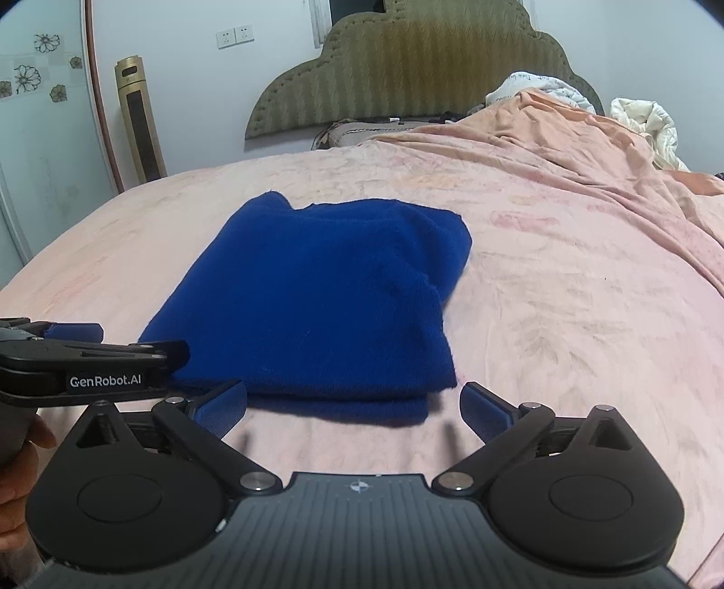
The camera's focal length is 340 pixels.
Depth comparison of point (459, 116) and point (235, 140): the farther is point (235, 140).
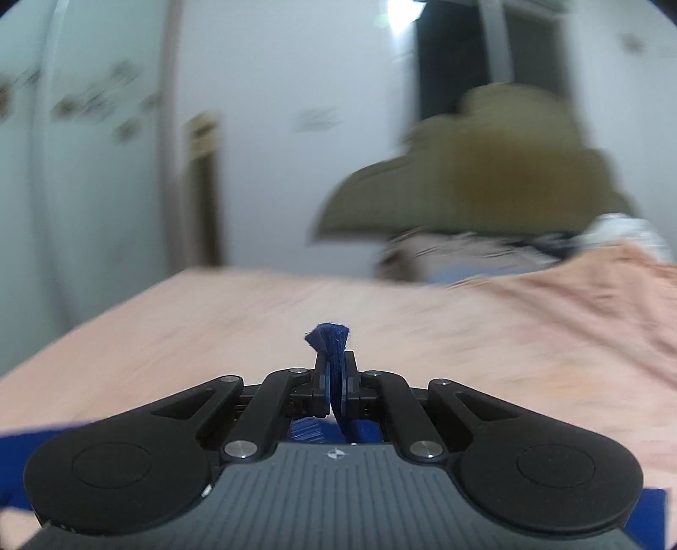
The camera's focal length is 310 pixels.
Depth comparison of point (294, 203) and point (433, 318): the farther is point (294, 203).
